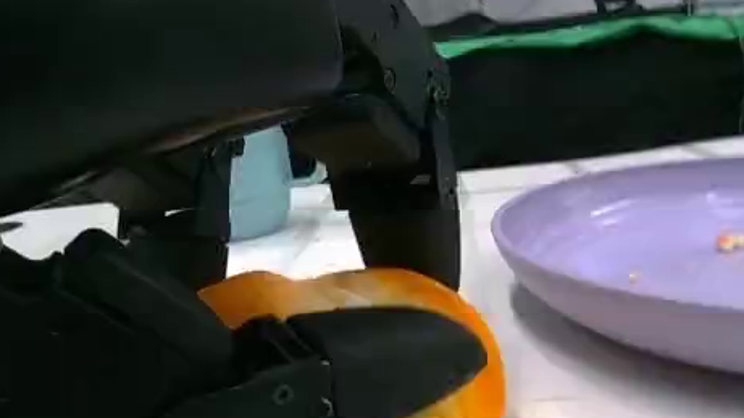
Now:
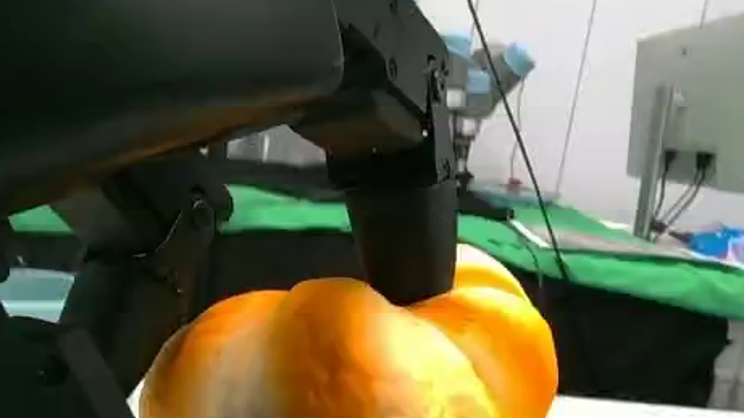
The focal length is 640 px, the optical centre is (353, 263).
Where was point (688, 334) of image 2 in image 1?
out of view
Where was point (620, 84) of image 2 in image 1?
out of view
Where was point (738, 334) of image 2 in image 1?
out of view
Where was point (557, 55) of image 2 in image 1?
out of view
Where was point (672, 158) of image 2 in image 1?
out of view
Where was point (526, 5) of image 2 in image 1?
out of view
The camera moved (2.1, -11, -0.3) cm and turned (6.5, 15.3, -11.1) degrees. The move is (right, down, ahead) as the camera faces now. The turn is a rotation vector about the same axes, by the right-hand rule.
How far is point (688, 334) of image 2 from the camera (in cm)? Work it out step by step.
In image 1: out of view, so can't triangulate
Depth ≈ 83.3 cm
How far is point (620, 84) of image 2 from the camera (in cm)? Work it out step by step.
In image 1: out of view, so can't triangulate
Depth ≈ 191.4 cm
